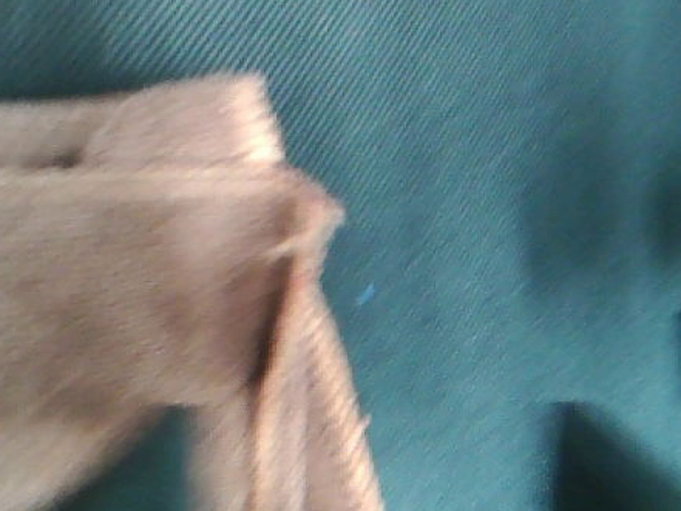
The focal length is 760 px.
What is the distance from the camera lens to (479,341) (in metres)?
0.22

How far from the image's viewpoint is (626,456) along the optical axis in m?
0.10

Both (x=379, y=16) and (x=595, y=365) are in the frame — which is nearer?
(x=379, y=16)

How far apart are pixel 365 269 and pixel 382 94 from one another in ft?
0.16

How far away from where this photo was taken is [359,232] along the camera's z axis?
7.91 inches

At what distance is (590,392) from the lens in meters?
0.25

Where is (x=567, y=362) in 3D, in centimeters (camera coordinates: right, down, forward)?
(7.2, 3.4, 24.1)

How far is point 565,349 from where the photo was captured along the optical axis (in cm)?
24.0

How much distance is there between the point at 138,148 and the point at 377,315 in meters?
0.08

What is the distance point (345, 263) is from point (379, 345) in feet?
0.08

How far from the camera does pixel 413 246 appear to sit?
210 millimetres

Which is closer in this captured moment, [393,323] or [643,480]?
[643,480]

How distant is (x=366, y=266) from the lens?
0.20m

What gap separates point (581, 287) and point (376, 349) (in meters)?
0.08

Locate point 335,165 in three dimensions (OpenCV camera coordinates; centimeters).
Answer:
(-0.1, -2.3, 19.8)

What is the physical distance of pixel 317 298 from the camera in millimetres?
193

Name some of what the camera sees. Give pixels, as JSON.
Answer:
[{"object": "towel", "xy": [79, 309]}]

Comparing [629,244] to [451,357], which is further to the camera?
[629,244]
